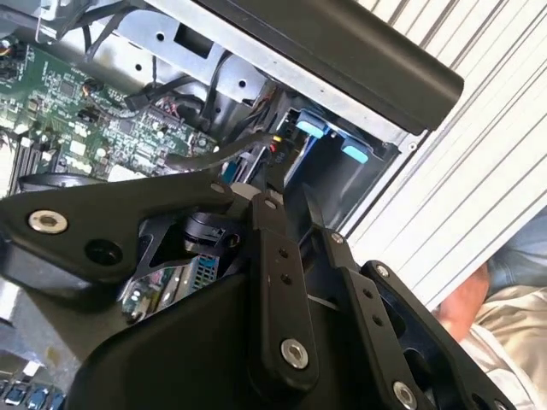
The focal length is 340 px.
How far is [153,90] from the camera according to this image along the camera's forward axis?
0.974ft

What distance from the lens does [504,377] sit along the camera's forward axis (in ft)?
1.922

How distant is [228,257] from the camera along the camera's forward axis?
0.363 feet

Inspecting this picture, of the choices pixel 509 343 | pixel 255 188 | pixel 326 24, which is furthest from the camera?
pixel 509 343

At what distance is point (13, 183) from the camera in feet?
1.139

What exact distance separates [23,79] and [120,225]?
32.5 cm

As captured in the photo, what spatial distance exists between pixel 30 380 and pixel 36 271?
39.8 centimetres

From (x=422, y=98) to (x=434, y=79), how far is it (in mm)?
11

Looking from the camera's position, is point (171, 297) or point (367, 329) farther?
point (171, 297)

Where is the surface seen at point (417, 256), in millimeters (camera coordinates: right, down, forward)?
(190, 69, 442)

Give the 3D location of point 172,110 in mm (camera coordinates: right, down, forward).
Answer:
(-95, -88, 318)

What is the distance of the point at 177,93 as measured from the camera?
1.041 ft

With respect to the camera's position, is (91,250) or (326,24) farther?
(326,24)

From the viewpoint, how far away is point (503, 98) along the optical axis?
342 mm

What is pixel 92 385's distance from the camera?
0.050 m

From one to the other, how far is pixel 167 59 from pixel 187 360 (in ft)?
0.719

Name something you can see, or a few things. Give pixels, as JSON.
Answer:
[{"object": "black lead", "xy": [218, 153]}]

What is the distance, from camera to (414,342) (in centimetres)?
9.6
